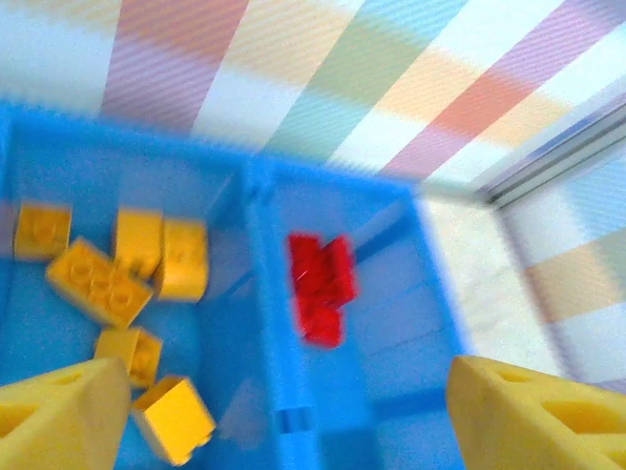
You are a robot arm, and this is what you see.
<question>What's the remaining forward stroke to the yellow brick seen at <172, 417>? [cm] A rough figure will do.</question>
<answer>11 centimetres</answer>
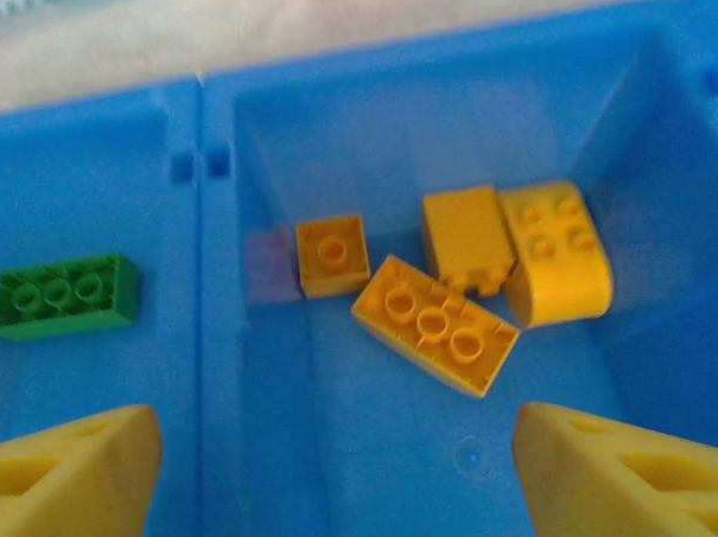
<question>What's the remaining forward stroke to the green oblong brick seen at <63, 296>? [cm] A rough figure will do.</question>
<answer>12 centimetres</answer>
